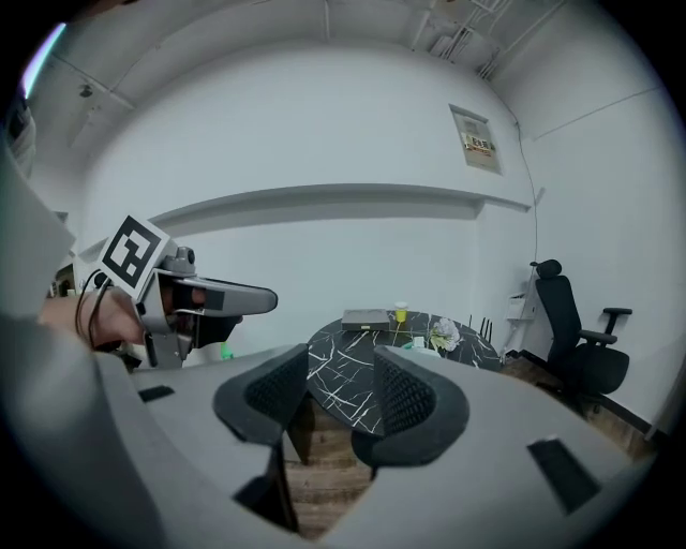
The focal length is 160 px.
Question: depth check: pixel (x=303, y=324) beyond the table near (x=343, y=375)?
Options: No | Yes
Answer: Yes

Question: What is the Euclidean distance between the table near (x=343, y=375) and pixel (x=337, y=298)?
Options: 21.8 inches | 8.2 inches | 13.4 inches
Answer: 21.8 inches

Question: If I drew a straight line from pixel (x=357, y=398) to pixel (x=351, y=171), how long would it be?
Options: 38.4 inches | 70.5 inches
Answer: 38.4 inches

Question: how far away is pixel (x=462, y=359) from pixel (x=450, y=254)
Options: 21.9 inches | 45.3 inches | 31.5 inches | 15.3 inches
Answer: 31.5 inches

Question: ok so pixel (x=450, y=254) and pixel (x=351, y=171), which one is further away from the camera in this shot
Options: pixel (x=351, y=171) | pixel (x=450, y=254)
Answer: pixel (x=450, y=254)

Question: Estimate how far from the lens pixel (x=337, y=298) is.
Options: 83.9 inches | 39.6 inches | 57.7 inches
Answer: 39.6 inches

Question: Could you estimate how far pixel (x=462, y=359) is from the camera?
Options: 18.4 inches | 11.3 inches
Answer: 18.4 inches

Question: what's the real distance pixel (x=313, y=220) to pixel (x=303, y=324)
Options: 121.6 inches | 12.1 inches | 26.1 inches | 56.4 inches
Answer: 26.1 inches

